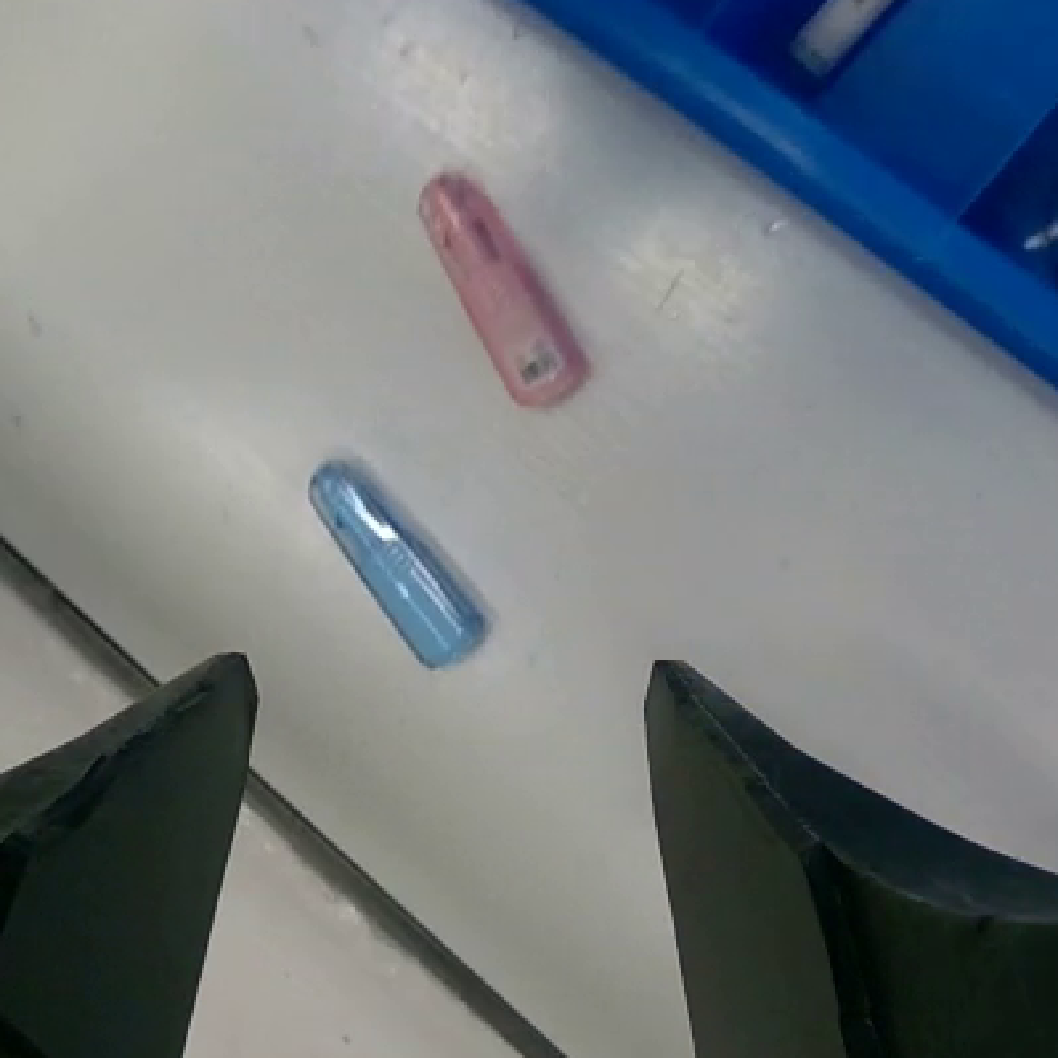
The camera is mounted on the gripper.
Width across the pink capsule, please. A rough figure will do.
1 inch
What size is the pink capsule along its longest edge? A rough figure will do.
3 inches
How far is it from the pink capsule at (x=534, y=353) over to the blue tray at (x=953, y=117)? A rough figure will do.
6 inches
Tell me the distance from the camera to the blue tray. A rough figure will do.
12 inches
